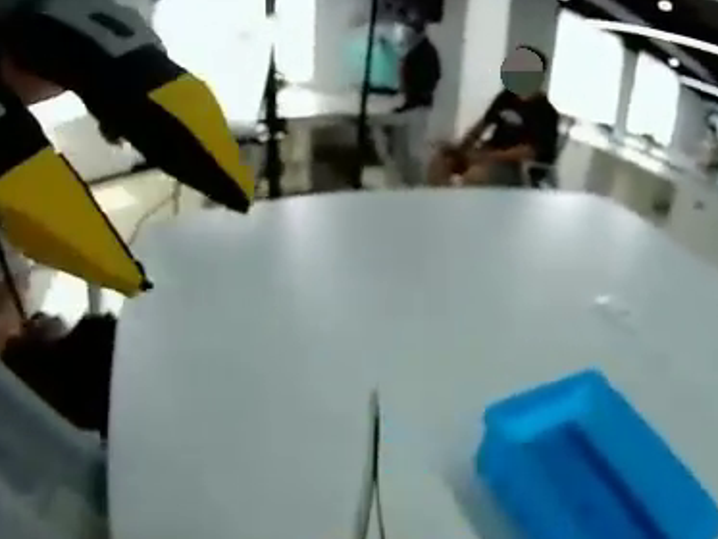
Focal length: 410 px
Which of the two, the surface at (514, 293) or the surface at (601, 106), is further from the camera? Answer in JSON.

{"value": "surface at (601, 106)"}

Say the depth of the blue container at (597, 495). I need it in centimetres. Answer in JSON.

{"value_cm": 23.3}

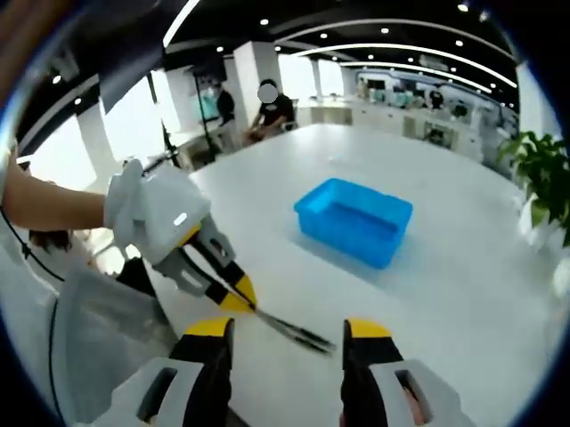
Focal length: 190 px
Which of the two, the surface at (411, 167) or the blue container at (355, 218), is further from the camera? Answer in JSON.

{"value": "surface at (411, 167)"}

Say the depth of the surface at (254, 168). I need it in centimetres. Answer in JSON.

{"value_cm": 59.6}

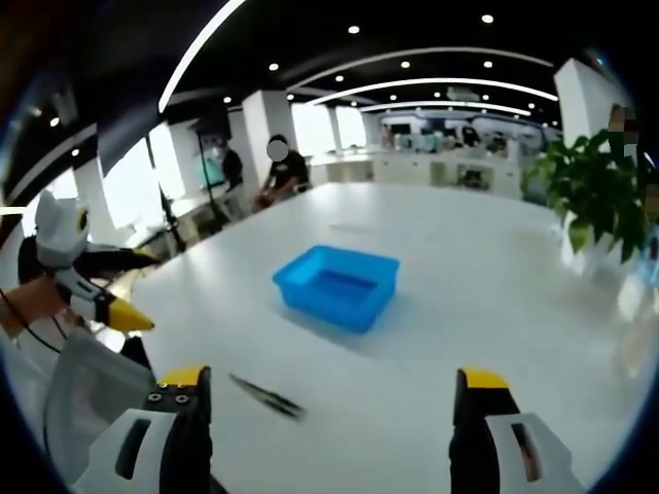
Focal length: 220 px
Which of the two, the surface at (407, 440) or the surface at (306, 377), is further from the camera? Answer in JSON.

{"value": "surface at (306, 377)"}

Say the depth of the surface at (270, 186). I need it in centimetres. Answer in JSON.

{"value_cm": 209.9}

